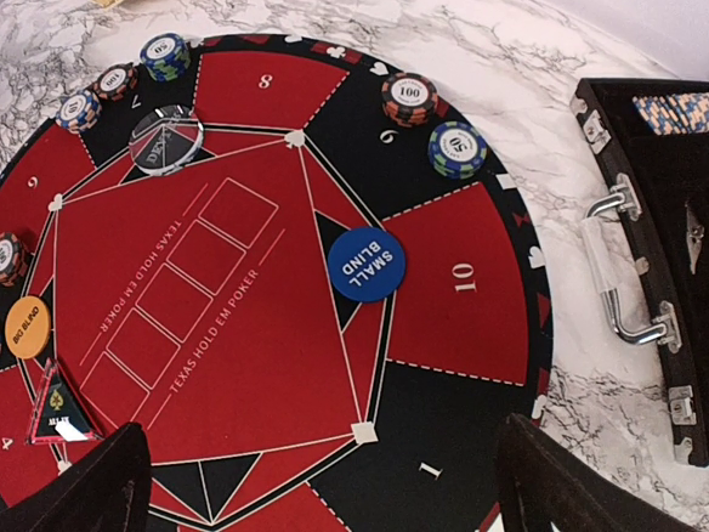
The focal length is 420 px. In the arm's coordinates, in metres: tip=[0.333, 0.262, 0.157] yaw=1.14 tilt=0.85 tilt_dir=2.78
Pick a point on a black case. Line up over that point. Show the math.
Black case: pixel (671, 170)
Going straight down, the gripper lands at: (342, 422)
Offset right in the picture ≈ 0.270 m
Offset up in the picture ≈ 0.153 m
Picture right, in the arm's axes = (cos(yaw), sin(yaw)) = (cos(1.14), sin(1.14)) = (0.418, 0.909)
Picture up, in the arm's axes = (-sin(yaw), cos(yaw)) = (-0.909, 0.418)
Move = offset right × picture right + offset up × picture up = 0.270 × (0.418, 0.909) + 0.153 × (-0.909, 0.418) = (-0.026, 0.309) m
Target = tip + move = (0.333, 0.262) + (-0.026, 0.309) = (0.307, 0.571) m
Distance to move = √((-0.026)² + 0.309²) = 0.310 m
Lined up before moving (within 0.02 m)? 0.310 ≥ 0.02, so no
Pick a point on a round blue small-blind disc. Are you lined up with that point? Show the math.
Round blue small-blind disc: pixel (367, 259)
Going straight down, the gripper lands at: (342, 422)
Offset right in the picture ≈ 0.018 m
Offset up in the picture ≈ 0.097 m
Picture right, in the arm's axes = (cos(yaw), sin(yaw)) = (cos(1.14), sin(1.14)) = (0.418, 0.909)
Picture up, in the arm's axes = (-sin(yaw), cos(yaw)) = (-0.909, 0.418)
Move = offset right × picture right + offset up × picture up = 0.018 × (0.418, 0.909) + 0.097 × (-0.909, 0.418) = (-0.081, 0.057) m
Target = tip + move = (0.333, 0.262) + (-0.081, 0.057) = (0.252, 0.319) m
Distance to move = √((-0.081)² + 0.057²) = 0.099 m
Lined up (within 0.02 m)? 0.099 ≥ 0.02, so no
